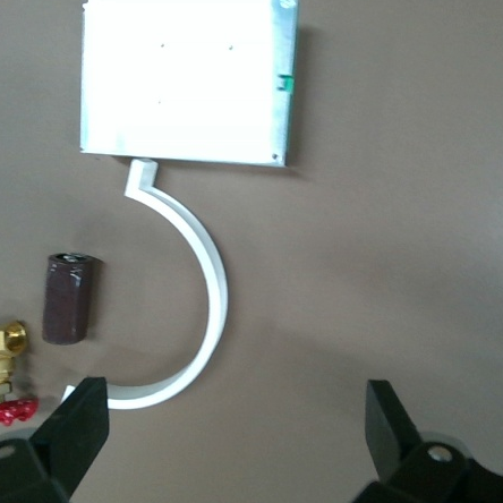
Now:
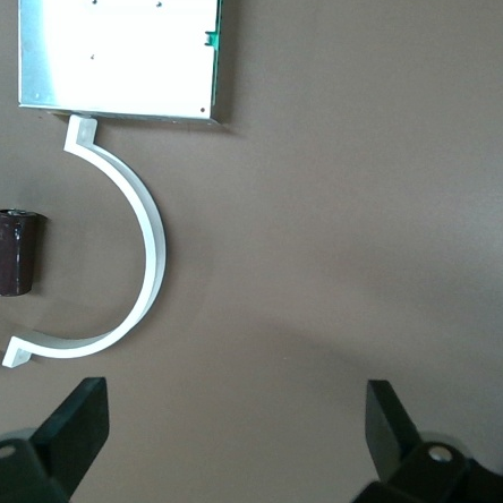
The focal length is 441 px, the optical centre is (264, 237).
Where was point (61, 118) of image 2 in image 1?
[121, 161]
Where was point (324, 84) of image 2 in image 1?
[397, 125]
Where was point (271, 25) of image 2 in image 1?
[341, 64]
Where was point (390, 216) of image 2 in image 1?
[466, 264]
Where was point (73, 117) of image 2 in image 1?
[135, 161]
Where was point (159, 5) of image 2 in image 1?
[230, 48]
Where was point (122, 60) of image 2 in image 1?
[191, 105]
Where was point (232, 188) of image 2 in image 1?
[298, 233]
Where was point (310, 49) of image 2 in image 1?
[383, 89]
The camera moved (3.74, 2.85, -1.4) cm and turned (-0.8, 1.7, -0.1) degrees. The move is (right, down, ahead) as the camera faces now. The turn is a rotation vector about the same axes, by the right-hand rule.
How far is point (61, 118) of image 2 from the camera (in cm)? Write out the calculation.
In image 1: (121, 161)
Lens distortion: small
With the camera's turn undone = (121, 161) rotated by (0.8, -1.7, 0.1) degrees = (106, 154)
Parallax in x = 106 − 61 = 45 px
Pixels from centre = 106 − 264 = -158 px
Depth = (focal length × move right − pixels from centre × move ahead) ÷ parallax = (441 × 3.74 − (-158) × (-1.4)) ÷ 45 = (1649.34 − 221.2) ÷ 45 = 1428.14 ÷ 45 = 31.7 cm
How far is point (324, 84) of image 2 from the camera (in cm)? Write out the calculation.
In image 1: (397, 125)
Lens distortion: small
With the camera's turn undone = (397, 125) rotated by (0.8, -1.7, 0.1) degrees = (384, 120)
Parallax in x = 384 − 324 = 60 px
Pixels from centre = 384 − 264 = 120 px
Depth = (focal length × move right − pixels from centre × move ahead) ÷ parallax = (441 × 3.74 − 120 × (-1.4)) ÷ 60 = (1649.34 − (-168)) ÷ 60 = 1817.34 ÷ 60 = 30.3 cm
